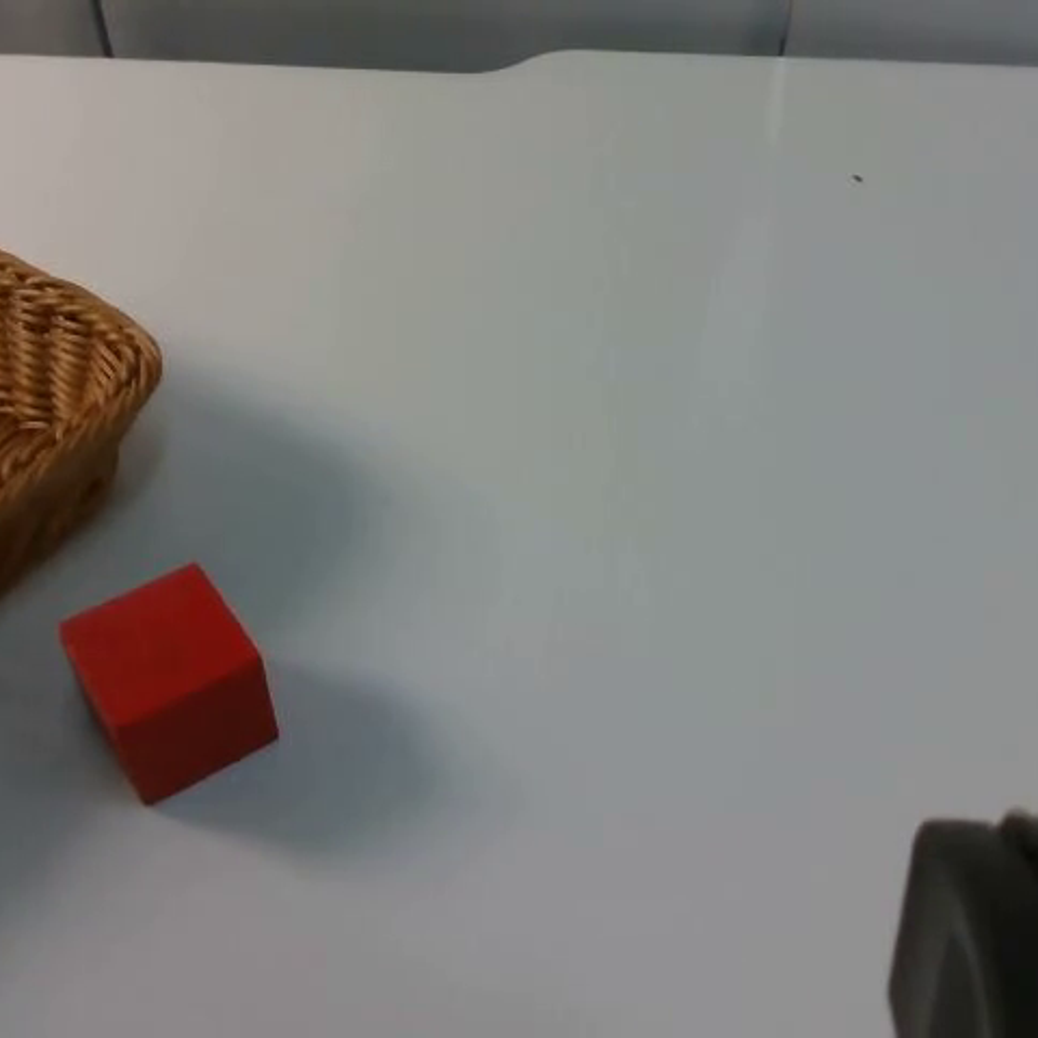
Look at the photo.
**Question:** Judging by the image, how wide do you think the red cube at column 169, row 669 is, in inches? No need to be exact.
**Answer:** 2 inches.

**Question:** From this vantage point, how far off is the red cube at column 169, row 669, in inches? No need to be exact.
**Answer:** 16 inches.

